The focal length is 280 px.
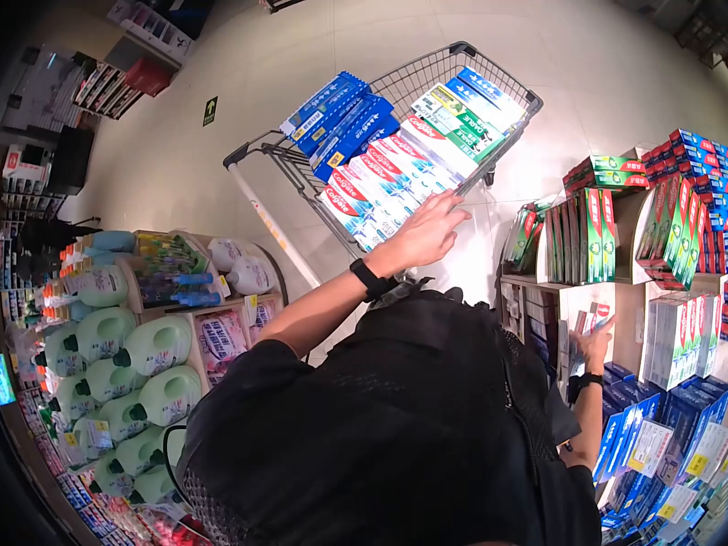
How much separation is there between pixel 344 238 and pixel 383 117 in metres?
0.295

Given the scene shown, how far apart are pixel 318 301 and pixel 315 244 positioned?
4.183 feet

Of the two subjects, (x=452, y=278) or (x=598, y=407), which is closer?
(x=598, y=407)

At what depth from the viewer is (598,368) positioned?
1.422ft

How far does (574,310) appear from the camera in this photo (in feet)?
1.969

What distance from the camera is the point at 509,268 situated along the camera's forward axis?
1263 millimetres

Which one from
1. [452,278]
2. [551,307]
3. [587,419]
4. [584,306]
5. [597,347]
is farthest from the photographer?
[452,278]

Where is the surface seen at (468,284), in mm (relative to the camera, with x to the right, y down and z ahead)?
(580, 62, 1484)

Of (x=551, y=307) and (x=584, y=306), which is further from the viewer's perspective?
(x=551, y=307)

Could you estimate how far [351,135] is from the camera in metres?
0.575

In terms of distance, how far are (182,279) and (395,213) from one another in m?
0.870

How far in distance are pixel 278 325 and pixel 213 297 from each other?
835 millimetres

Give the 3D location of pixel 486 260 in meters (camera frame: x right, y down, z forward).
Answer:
(0.666, -0.068, 1.426)

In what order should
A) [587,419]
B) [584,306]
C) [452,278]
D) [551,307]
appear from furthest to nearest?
1. [452,278]
2. [551,307]
3. [584,306]
4. [587,419]

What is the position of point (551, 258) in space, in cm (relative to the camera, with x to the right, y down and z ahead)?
(61.2, -4.6, 76.6)

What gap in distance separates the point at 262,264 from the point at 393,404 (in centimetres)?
143.6

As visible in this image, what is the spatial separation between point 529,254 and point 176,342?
4.800 feet

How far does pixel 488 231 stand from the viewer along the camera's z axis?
1413 millimetres

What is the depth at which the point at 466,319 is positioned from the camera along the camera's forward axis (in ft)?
1.219

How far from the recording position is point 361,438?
0.171m

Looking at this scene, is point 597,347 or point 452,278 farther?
point 452,278

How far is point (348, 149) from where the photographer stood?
0.597 metres

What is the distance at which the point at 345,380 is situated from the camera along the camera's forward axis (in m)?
0.220
